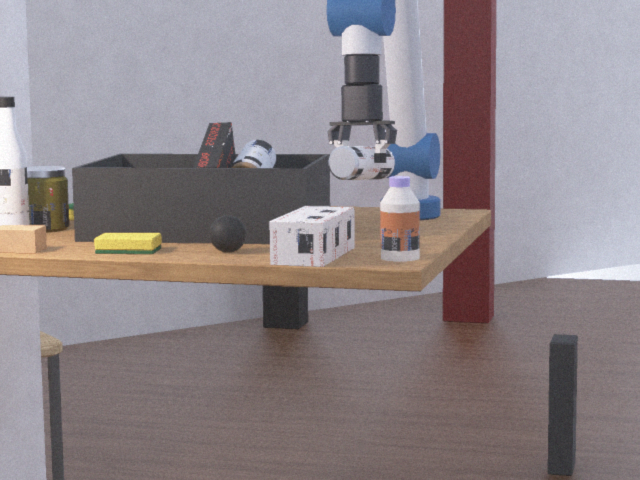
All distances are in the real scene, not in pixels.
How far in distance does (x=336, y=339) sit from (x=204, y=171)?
3.197 m

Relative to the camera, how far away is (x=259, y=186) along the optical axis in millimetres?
2124

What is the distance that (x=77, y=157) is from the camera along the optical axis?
16.958ft

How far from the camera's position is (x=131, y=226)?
2164mm

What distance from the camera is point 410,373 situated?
15.555 ft

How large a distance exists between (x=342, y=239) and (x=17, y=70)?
0.990m

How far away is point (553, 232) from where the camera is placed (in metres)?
6.566

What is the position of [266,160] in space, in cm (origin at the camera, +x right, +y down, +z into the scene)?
(-8.9, -13.3, 225.5)

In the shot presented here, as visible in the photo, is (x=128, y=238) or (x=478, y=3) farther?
(x=478, y=3)

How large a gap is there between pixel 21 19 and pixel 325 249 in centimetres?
108.5

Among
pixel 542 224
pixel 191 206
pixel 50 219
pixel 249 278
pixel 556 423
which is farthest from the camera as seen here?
pixel 542 224

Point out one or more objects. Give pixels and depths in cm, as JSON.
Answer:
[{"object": "bottle", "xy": [399, 222], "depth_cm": 195.2}, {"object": "can", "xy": [359, 163], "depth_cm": 208.5}]

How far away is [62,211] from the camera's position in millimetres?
2297

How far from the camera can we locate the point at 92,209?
85.42 inches

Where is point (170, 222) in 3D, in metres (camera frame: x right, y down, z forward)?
(-0.238, -0.028, 2.154)

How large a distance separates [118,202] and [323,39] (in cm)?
365.2

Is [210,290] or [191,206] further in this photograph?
[210,290]

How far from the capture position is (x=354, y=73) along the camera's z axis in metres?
2.118
